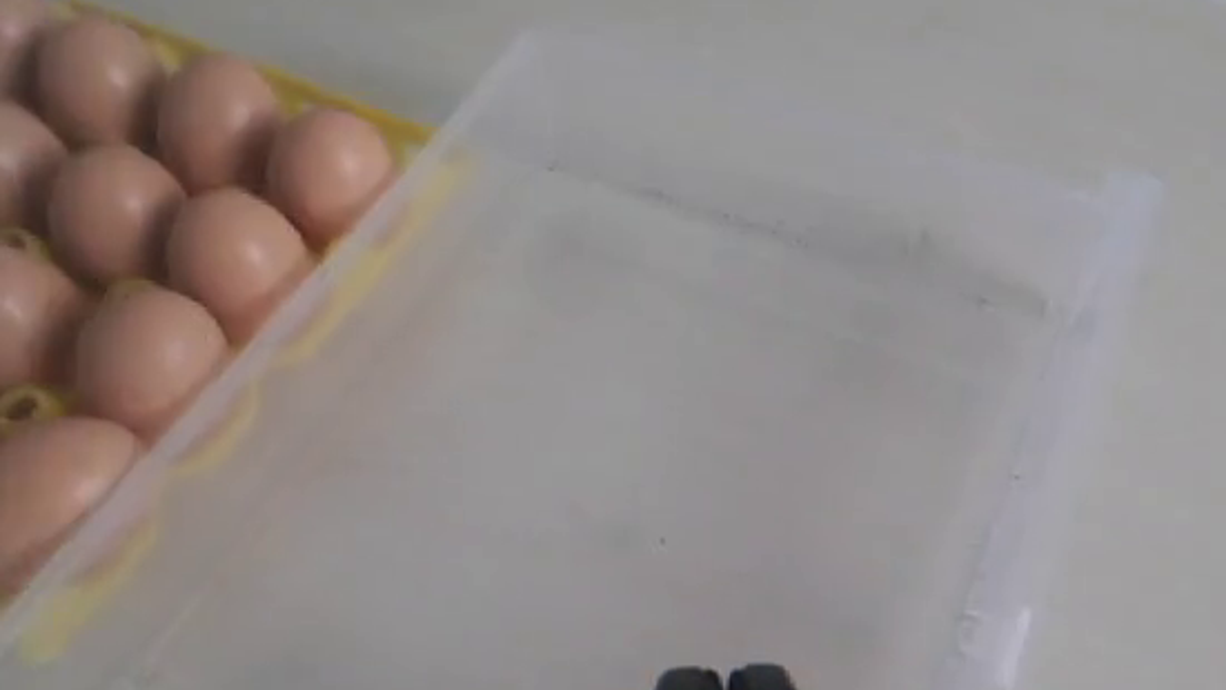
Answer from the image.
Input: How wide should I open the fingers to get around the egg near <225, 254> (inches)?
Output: Something like 1.6 in.
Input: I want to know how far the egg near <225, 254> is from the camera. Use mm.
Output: Its depth is about 337 mm.
